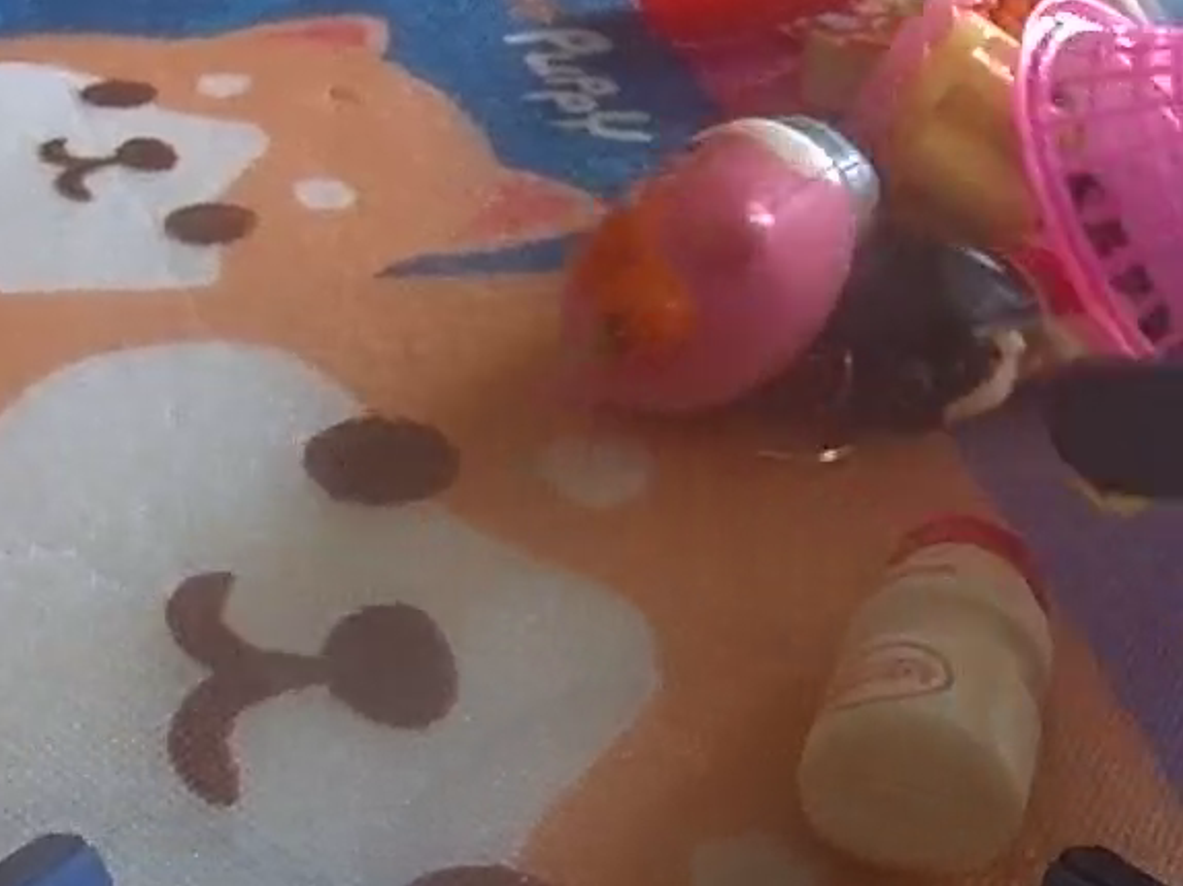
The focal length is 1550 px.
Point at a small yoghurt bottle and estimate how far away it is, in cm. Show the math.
Position in the image: (924, 716)
Edges: (833, 666), (1043, 729)
Apparent size = √((1043 - 833)² + (729 - 666)²) = 219 px
True size ≈ 2.5 cm
Depth = focal length · true size / apparent size = 1550 · 2.5 / 219 = 17.7 cm
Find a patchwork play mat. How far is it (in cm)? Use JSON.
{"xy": [229, 448], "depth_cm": 22.8}
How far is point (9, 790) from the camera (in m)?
0.17
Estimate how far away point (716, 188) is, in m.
0.21
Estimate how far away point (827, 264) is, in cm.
22.2
